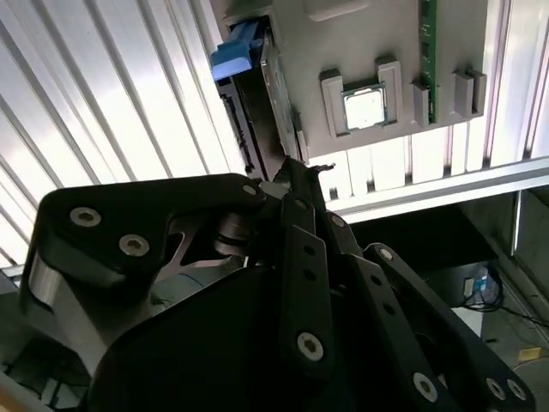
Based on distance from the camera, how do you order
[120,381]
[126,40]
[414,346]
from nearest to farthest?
1. [120,381]
2. [414,346]
3. [126,40]

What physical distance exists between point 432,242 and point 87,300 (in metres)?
1.24

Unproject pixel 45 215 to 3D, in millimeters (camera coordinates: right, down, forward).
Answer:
(-47, 2, 70)

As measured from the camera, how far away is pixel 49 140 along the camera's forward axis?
12.73 inches

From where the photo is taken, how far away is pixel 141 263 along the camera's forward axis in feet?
0.23

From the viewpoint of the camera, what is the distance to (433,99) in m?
0.27

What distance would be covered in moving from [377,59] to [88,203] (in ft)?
0.87

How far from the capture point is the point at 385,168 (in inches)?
13.62

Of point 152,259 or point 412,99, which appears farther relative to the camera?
point 412,99

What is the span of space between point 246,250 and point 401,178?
11.17 inches

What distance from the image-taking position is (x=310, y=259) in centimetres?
8.9

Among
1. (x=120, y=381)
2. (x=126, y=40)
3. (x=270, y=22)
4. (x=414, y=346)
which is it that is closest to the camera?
(x=120, y=381)

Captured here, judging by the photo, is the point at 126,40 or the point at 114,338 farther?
the point at 126,40

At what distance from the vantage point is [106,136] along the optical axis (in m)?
0.32

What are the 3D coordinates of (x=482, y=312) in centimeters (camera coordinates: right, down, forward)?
(74.8, 38.5, 120.1)

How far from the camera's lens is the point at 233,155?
0.34 m

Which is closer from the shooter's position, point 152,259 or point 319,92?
point 152,259

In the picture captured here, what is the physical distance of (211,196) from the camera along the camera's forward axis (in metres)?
0.10

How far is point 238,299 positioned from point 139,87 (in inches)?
10.86

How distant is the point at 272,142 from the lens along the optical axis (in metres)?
0.16

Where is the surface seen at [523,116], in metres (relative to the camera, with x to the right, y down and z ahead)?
(0.234, -0.082, 0.313)

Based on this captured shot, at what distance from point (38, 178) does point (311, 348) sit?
15.00 inches

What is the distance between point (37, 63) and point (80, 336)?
1.000 ft
